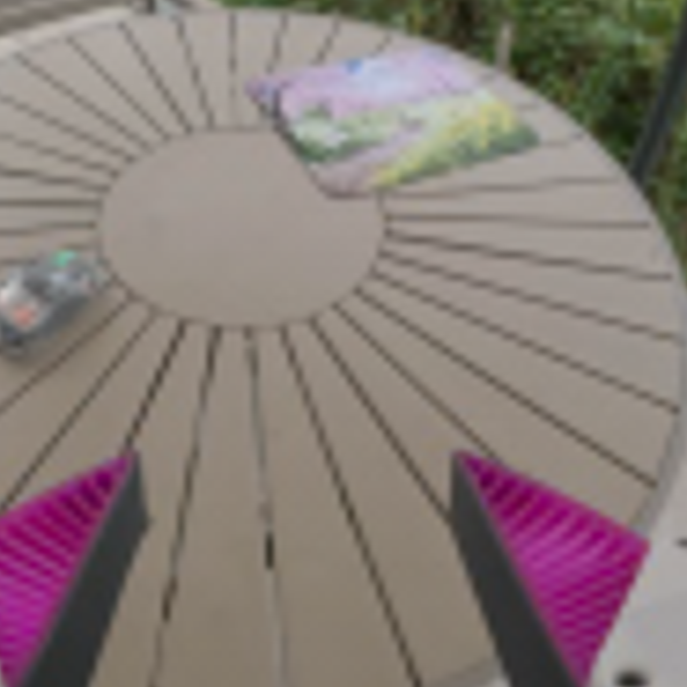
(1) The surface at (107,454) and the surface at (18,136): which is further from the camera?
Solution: surface at (18,136)
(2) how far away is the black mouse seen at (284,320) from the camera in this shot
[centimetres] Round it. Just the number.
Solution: not in this picture
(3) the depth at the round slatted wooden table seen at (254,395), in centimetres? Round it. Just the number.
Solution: 45
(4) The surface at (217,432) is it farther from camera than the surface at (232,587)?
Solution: yes
